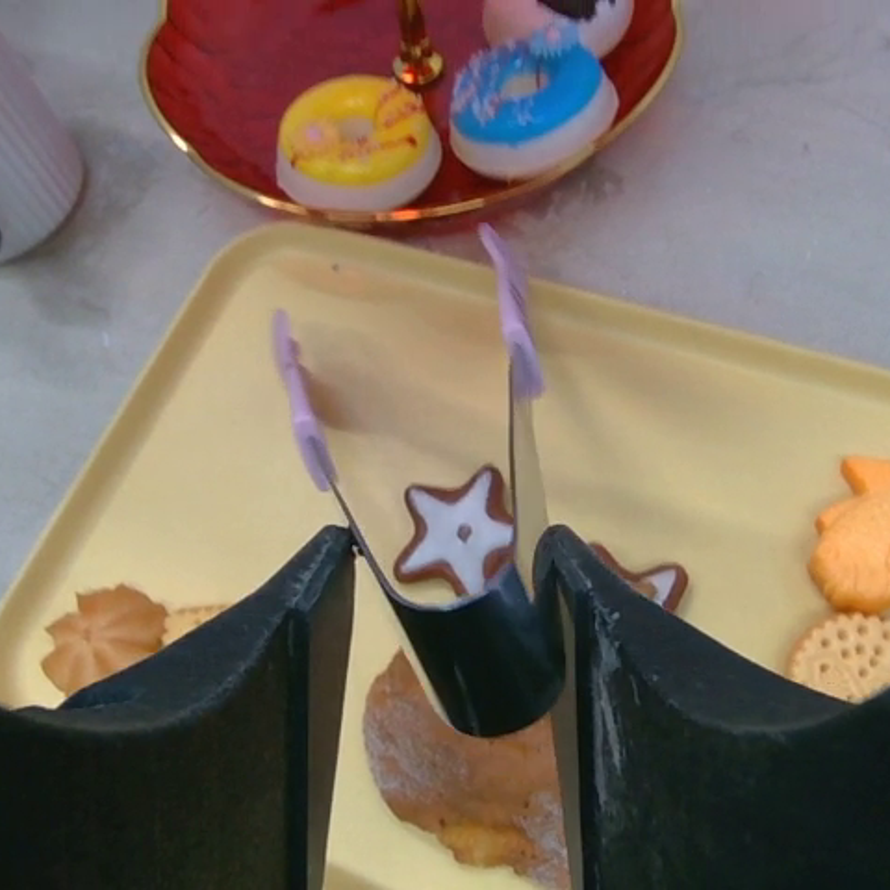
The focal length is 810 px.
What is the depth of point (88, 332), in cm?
33.9
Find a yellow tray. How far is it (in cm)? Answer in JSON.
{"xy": [703, 421], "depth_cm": 28.7}
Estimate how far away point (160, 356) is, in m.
0.315
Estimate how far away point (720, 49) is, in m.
0.370
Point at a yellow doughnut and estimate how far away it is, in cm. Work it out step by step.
Pixel: (360, 139)
Opposite edges: (279, 141), (438, 141)
Size in pixels = 438 − 279 = 159 px
Real size ≈ 6.4 cm
Depth = focal length × real size / size in pixels = 810 × 6.4 / 159 = 32.6 cm
